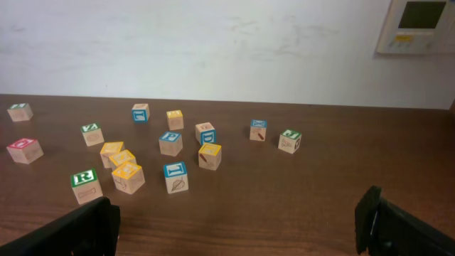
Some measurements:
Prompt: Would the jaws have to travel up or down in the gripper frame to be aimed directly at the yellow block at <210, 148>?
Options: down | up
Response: down

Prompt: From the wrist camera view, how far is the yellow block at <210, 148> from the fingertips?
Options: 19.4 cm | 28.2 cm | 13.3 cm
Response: 28.2 cm

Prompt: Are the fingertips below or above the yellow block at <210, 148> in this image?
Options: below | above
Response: below

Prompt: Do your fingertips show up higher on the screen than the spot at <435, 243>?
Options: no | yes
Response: yes

